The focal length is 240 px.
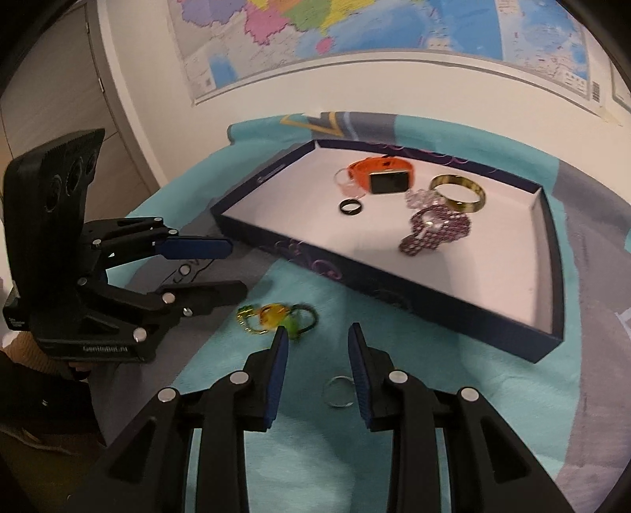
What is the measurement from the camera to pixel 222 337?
0.158m

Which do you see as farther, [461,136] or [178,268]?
[461,136]

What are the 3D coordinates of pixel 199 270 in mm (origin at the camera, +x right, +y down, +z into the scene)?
(-112, -2, 211)

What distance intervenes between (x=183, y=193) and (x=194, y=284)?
31.8 cm

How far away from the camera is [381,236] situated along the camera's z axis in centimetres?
19.1

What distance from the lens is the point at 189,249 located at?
0.163 metres

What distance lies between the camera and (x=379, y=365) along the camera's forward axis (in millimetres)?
86

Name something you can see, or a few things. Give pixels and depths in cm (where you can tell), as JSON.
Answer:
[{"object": "black ring", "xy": [350, 206]}, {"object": "purple beaded bracelet", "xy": [434, 233]}, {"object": "gold bangle", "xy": [460, 193]}, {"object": "thin silver ring", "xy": [337, 392]}, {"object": "orange watch", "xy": [379, 176], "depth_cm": 21.6}, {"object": "dark blue tray", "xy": [394, 288], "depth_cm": 13.3}]

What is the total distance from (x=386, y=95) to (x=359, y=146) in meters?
0.127

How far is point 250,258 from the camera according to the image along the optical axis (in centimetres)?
20.7

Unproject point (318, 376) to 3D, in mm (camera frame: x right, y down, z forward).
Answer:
(1, 59, 129)

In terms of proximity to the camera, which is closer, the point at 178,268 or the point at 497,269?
the point at 497,269

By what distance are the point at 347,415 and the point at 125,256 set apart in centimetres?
18.0

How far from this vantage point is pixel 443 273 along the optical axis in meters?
0.155

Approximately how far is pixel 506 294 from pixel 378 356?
11.7 cm

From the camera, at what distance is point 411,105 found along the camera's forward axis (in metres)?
0.278

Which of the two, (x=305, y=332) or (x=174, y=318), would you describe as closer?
(x=174, y=318)

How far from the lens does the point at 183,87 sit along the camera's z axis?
51.7 cm
